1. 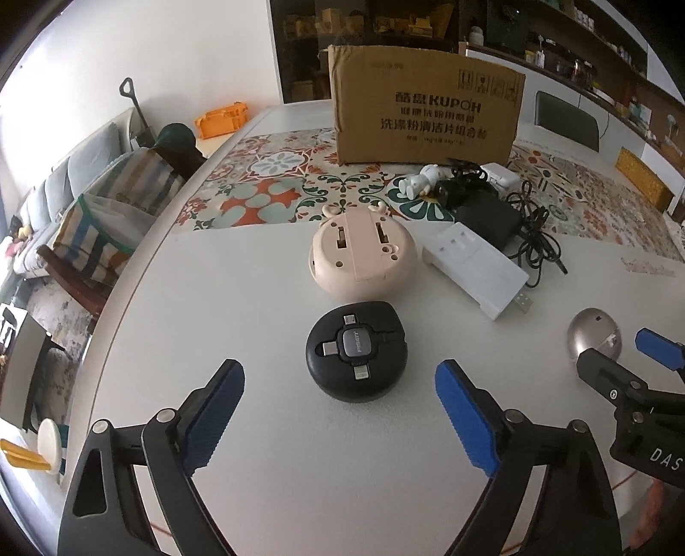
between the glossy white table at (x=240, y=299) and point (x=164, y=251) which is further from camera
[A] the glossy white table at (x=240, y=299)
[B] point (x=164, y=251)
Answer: [B]
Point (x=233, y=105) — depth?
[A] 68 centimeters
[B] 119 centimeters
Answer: [B]
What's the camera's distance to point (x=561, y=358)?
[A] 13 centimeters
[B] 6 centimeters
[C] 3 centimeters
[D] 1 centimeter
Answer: [A]
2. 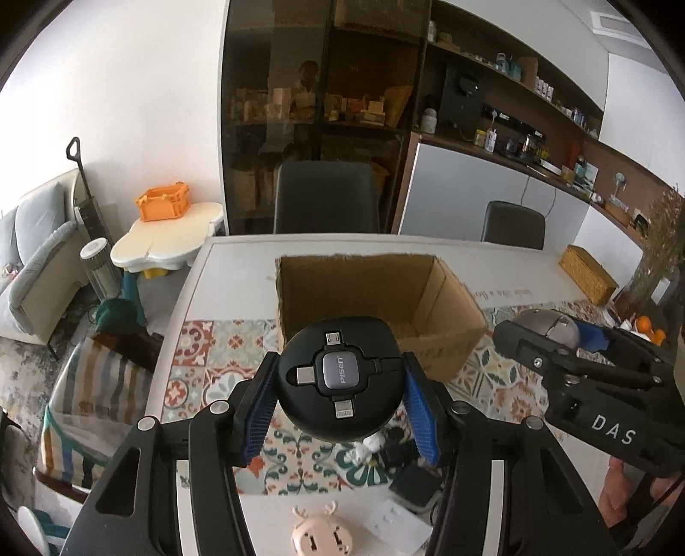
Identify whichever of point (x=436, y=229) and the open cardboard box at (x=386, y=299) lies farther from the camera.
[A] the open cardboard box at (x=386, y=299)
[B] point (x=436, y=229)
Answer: [B]
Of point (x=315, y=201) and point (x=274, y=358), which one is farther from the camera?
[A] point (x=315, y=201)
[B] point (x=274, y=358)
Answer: [A]
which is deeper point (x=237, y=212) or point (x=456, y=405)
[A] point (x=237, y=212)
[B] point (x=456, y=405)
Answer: [A]
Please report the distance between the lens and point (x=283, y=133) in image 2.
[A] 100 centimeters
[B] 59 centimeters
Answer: [A]
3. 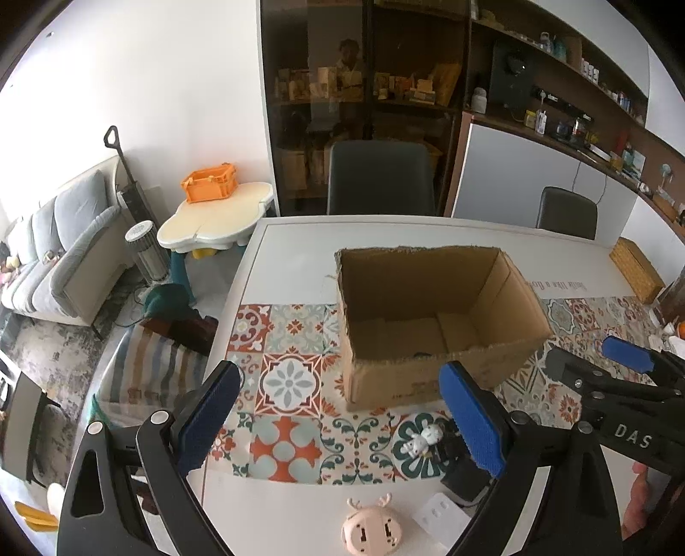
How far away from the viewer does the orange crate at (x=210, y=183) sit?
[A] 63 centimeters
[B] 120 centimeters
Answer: [B]
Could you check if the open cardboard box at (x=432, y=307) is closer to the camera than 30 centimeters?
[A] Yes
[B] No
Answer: [B]
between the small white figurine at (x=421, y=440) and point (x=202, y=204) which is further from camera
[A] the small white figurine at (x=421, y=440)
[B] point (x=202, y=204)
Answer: [B]
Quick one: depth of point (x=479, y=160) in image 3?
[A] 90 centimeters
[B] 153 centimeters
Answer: [A]
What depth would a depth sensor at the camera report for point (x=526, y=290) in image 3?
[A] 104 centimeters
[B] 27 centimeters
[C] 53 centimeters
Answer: [B]
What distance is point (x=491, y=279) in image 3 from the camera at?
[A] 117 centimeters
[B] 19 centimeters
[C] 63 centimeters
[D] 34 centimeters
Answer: [D]
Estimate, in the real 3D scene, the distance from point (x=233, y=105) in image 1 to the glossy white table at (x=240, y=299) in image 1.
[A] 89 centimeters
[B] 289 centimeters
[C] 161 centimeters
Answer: [C]
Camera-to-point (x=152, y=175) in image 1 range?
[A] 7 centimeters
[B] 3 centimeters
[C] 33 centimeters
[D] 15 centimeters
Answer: [C]
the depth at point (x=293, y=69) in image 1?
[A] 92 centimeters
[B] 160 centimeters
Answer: [A]
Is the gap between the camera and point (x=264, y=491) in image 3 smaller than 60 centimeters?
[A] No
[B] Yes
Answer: [B]
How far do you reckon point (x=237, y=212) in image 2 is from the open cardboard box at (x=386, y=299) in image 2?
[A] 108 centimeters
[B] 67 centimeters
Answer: [A]
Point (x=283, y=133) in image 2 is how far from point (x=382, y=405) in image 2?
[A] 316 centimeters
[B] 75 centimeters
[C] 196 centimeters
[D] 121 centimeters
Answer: [D]
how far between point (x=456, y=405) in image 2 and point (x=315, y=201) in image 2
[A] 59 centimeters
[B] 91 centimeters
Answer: [B]
